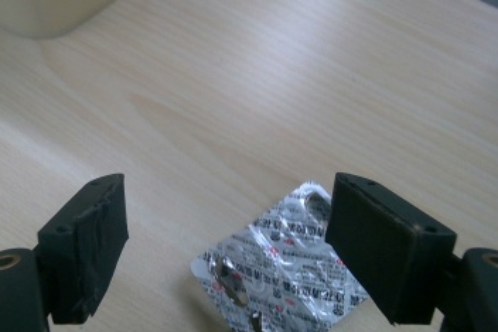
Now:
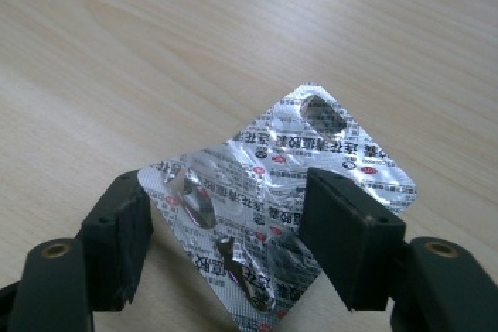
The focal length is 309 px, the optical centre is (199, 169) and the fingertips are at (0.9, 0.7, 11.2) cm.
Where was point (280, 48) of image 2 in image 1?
[288, 140]
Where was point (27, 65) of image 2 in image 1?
[88, 154]
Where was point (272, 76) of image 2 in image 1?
[281, 165]
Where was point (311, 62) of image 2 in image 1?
[313, 153]
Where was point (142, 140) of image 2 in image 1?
[182, 221]
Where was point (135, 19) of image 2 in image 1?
[171, 112]
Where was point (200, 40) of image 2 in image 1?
[224, 132]
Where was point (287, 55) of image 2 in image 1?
[293, 146]
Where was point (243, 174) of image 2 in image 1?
[262, 254]
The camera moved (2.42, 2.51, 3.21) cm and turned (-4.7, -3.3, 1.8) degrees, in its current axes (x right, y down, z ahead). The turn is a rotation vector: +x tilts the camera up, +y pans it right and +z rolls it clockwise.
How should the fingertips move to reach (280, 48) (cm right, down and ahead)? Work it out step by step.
Match in image 1: (288, 140)
Lens distortion: small
Corrected for the turn = (288, 140) rotated by (4.7, 3.3, -1.8) degrees = (307, 110)
Shift in y = 110 − 48 = 62 px
Pixels from centre = 110 − 169 = -59 px
Depth = (focal length × move down − pixels from centre × move ahead) ÷ shift = (309 × 2.51 − (-59) × 3.21) ÷ 62 = (775.59 − (-189.39)) ÷ 62 = 964.98 ÷ 62 = 15.6 cm
Right of the camera = (x − centre x) × depth ÷ focal length = (280 − 199) × 15.6 ÷ 309 = 4.1 cm
Down from the camera = (y − centre y) × depth ÷ focal length = (48 − 169) × 15.6 ÷ 309 = -6.1 cm
Offset = (right, down, depth) − fingertips = (4.1, -6.1, 15.6) − (0.9, 0.7, 11.2) = (3.2, -6.8, 4.4) cm
Between the fingers? no
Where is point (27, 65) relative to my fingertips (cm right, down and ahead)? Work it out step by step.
Match in image 1: (88, 154)
Lens distortion: small
Corrected for the turn = (88, 154) rotated by (4.7, 3.3, -1.8) degrees = (106, 132)
Shift in x = 106 − 27 = 79 px
Pixels from centre = 106 − 199 = -93 px
Depth = (focal length × move right − pixels from centre × move ahead) ÷ shift = (309 × 2.42 − (-93) × 3.21) ÷ 79 = (747.78 − (-298.53)) ÷ 79 = 1046.31 ÷ 79 = 13.2 cm
Right of the camera = (x − centre x) × depth ÷ focal length = (27 − 199) × 13.2 ÷ 309 = -7.3 cm
Down from the camera = (y − centre y) × depth ÷ focal length = (65 − 169) × 13.2 ÷ 309 = -4.4 cm
Offset = (right, down, depth) − fingertips = (-7.3, -4.4, 13.2) − (0.9, 0.7, 11.2) = (-8.2, -5.1, 2.0) cm
Between the fingers? no
